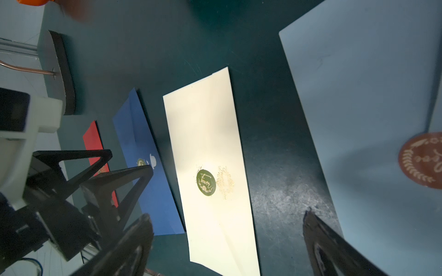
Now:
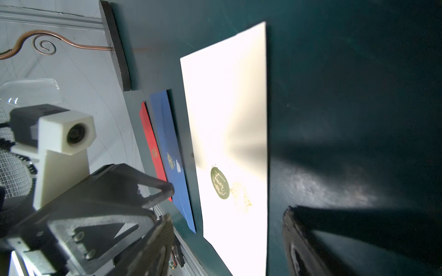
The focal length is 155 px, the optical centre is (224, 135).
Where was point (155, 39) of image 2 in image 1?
[120, 65]
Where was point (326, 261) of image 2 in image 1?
on the gripper
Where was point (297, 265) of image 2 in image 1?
on the gripper
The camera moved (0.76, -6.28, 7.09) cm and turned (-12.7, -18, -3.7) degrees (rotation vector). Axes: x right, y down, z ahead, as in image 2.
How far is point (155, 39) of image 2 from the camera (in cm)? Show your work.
Match in image 1: (120, 65)
Lens distortion: small, but non-square pixels can throw off triangulation
Depth ≈ 20.8 cm
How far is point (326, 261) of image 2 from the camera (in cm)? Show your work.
Match in image 1: it moves with the camera, so can't triangulate
Depth ≈ 6.2 cm
